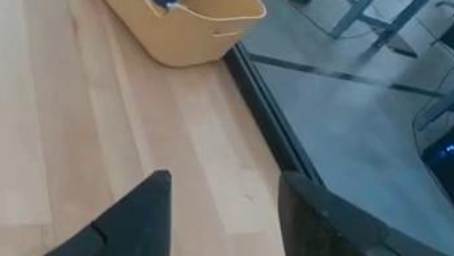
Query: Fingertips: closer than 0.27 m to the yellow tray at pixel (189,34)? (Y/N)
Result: N
